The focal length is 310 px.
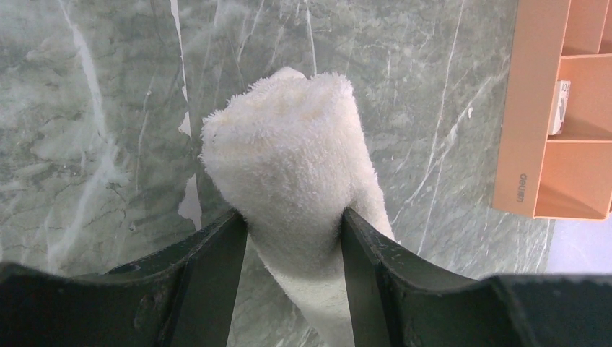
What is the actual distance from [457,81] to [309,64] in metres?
0.16

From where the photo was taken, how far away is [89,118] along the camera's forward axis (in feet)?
0.39

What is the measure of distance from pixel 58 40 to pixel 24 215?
6.4 centimetres

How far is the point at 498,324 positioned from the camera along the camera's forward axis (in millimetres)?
33

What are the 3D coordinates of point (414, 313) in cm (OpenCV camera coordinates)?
(1.8, 2.3, 5.1)

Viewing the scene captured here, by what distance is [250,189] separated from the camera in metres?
0.12

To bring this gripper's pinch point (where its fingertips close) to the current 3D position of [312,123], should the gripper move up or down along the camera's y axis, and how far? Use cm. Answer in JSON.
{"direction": "up", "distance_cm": 3.7}

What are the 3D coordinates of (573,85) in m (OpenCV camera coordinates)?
(0.276, -0.092, 0.317)

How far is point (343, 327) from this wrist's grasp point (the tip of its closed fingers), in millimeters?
76

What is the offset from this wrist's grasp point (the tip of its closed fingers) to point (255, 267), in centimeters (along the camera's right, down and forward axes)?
(-2.2, 3.5, 2.9)

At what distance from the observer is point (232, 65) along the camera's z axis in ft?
0.49

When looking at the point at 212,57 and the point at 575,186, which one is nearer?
the point at 212,57

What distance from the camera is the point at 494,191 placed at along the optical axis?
0.35 m

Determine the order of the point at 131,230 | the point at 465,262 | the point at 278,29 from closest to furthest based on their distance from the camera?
the point at 131,230
the point at 278,29
the point at 465,262

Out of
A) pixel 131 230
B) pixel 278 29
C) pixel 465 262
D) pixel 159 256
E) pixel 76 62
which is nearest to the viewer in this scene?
pixel 159 256

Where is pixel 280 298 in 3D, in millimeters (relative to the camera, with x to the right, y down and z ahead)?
(-15, 76, 193)

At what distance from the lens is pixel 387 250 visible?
90mm

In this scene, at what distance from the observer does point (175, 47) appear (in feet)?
0.43

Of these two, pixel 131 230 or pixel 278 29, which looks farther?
pixel 278 29

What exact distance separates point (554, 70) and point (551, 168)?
0.382 ft

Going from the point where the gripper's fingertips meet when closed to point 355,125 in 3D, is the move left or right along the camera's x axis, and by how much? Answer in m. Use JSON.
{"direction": "right", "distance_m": 0.027}

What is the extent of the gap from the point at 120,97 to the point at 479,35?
291mm

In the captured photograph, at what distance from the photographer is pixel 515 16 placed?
0.31m

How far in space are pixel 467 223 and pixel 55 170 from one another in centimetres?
34.5

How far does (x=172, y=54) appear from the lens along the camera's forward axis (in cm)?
13.2

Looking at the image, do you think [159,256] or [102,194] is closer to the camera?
[159,256]

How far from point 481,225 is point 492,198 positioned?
0.114ft
